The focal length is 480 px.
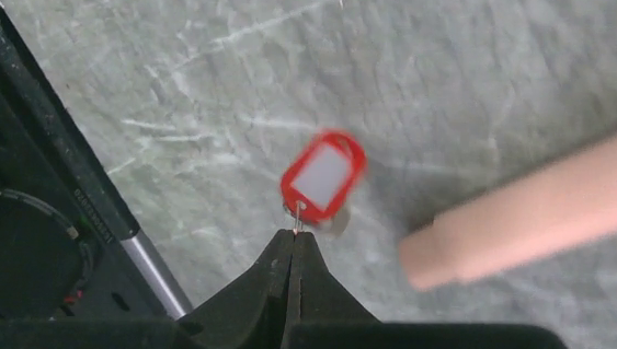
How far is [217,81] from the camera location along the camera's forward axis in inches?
7.64

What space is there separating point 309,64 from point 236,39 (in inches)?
1.16

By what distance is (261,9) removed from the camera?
0.175 m

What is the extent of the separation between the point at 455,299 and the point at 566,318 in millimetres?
57

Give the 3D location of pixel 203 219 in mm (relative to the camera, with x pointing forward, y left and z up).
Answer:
(238, 53, -23)

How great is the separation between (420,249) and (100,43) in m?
0.158

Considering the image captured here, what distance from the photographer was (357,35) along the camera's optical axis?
0.576 feet

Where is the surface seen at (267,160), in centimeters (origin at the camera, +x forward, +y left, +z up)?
(21.2, 1.8, 0.6)

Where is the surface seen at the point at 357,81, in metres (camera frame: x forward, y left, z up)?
(0.185, -0.019, 0.036)

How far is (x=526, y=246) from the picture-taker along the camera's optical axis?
180mm

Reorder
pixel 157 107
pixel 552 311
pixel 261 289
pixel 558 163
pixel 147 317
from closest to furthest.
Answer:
pixel 261 289 < pixel 558 163 < pixel 157 107 < pixel 552 311 < pixel 147 317

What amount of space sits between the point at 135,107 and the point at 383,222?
122mm

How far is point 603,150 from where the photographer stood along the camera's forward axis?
0.565 ft

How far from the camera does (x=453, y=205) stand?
211 millimetres

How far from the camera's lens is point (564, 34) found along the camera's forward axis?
0.165 meters

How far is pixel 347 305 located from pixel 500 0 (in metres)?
0.127

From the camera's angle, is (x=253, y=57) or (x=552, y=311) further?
(x=552, y=311)

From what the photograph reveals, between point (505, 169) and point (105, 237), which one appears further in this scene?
point (105, 237)

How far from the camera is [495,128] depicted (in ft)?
0.617

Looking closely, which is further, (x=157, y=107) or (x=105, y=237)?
(x=105, y=237)

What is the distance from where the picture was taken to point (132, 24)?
7.30 inches

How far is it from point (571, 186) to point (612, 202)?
0.046 feet

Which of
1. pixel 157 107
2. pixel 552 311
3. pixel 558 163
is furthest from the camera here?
pixel 552 311
